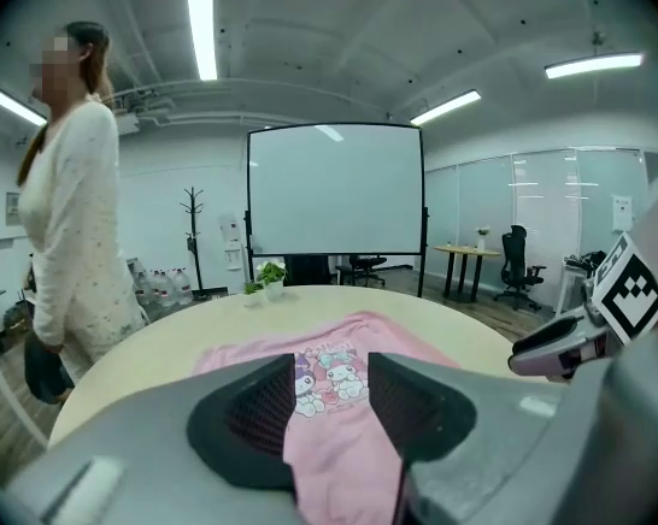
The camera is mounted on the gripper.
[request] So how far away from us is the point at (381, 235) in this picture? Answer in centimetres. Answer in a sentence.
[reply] From where the picture was taken, the point at (381, 235) is about 116.8 cm away.
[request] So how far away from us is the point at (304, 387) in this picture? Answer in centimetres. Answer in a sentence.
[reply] From where the picture was taken, the point at (304, 387) is about 25.2 cm away.
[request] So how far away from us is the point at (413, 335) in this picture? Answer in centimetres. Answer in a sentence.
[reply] From where the picture was taken, the point at (413, 335) is about 39.2 cm away.
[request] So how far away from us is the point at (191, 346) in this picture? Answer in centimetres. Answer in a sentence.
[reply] From where the picture was taken, the point at (191, 346) is about 34.8 cm away.
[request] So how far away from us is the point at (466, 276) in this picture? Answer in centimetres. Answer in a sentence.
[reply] From where the picture was taken, the point at (466, 276) is about 294.1 cm away.
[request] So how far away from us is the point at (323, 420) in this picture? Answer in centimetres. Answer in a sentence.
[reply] From where the picture was taken, the point at (323, 420) is about 19.2 cm away.
